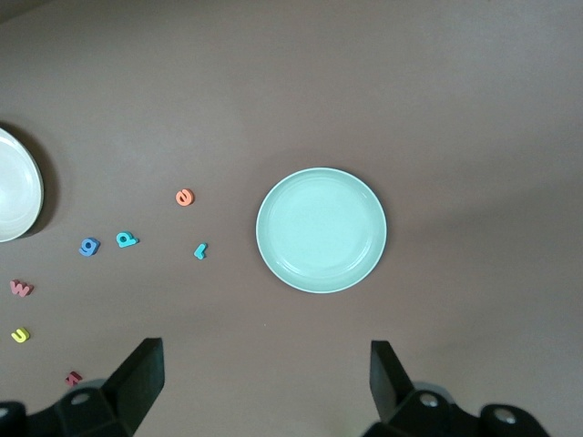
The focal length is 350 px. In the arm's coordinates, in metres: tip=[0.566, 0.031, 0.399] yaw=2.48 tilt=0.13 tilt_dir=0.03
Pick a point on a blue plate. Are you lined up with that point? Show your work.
Blue plate: at (321, 218)
Going straight down, the gripper lands at: (309, 207)
Error right in the picture ~ 0.018 m
Error up in the picture ~ -0.018 m
Picture right, in the arm's axes = (cos(yaw), sin(yaw)) = (cos(2.48), sin(2.48)) = (-0.789, 0.614)
Picture up, in the arm's axes = (-sin(yaw), cos(yaw)) = (-0.614, -0.789)
Move = error right * picture right + error up * picture up = 0.018 * (-0.789, 0.614) + (-0.018) * (-0.614, -0.789) = (-0.003, 0.025) m
Goal = tip + move = (0.566, 0.031) + (-0.003, 0.025) = (0.563, 0.056) m
Length of the move = sqrt((-0.003)**2 + 0.025**2) = 0.025 m
Lined up (within 0.02 m)? 0.025 >= 0.02, so no
